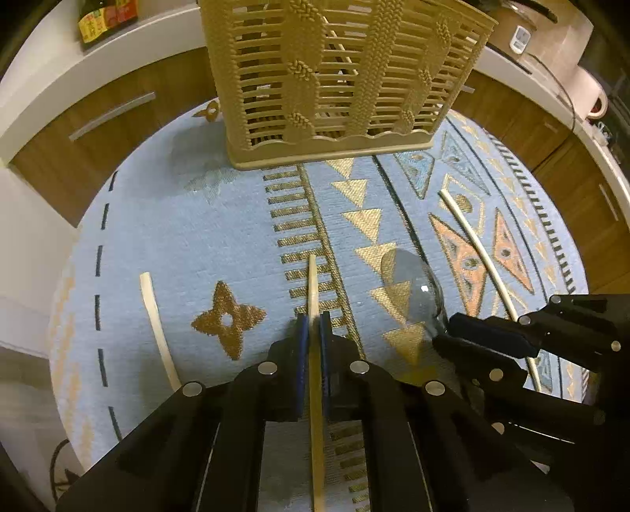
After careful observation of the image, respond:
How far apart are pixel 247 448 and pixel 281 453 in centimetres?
8.3

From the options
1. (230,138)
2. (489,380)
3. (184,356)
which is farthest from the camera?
(230,138)

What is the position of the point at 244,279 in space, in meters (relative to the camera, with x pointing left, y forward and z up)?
(0.040, 0.135, -0.010)

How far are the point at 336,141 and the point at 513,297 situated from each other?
18.3cm

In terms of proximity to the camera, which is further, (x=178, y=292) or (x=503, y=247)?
(x=503, y=247)

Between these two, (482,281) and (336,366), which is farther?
(482,281)

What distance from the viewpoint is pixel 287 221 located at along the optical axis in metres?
0.150

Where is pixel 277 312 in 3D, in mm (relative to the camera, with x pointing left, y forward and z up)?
(21, 130, -28)

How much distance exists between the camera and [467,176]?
18.3 cm

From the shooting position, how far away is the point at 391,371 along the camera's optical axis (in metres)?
0.121

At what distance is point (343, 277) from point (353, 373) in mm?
73

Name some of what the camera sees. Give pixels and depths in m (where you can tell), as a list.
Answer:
- tan wooden chopstick (312,284): 0.135 m
- white chopstick (157,327): 0.119 m
- blue patterned cloth (189,220): 0.146 m
- tan slatted utensil basket (335,79): 0.109 m
- bottle (106,19)
- clear plastic spoon (414,284)

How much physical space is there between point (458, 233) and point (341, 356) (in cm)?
13.5

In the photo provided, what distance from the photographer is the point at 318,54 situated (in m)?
0.091

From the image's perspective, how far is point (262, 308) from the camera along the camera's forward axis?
0.426ft

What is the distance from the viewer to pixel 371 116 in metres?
0.142

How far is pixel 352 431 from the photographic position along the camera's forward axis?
10.7cm

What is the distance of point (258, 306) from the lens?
13.0 cm
